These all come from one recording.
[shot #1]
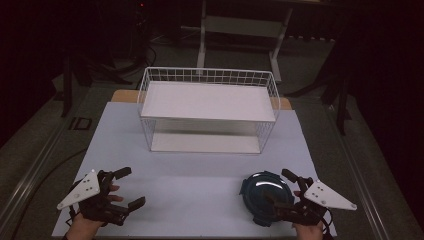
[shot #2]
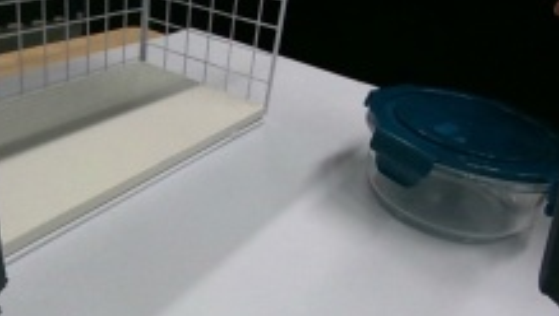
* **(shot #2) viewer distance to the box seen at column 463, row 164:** 36 centimeters
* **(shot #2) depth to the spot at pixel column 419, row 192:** 40 centimeters
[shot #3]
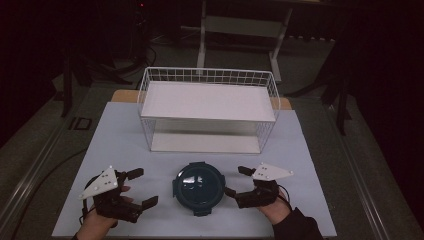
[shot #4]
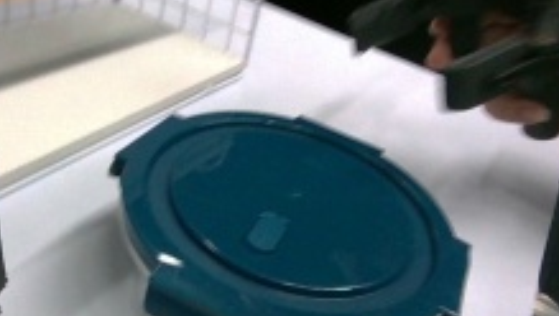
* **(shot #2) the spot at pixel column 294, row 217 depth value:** 39 centimeters
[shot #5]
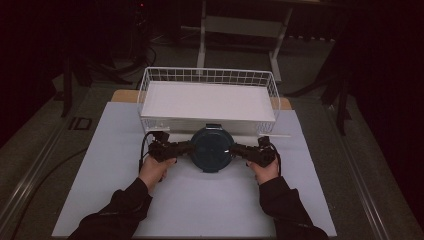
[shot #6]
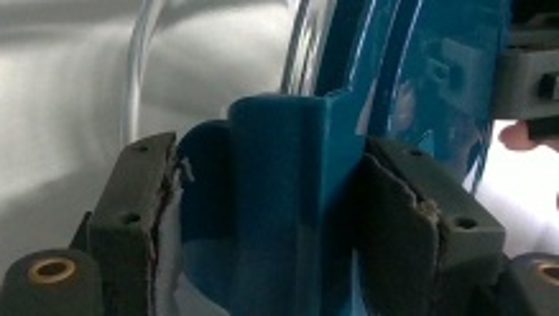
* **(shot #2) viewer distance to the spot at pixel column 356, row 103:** 62 centimeters
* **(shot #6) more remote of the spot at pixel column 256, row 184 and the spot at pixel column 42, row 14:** the spot at pixel column 42, row 14
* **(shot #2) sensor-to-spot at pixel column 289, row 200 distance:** 41 centimeters
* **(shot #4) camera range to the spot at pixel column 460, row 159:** 46 centimeters
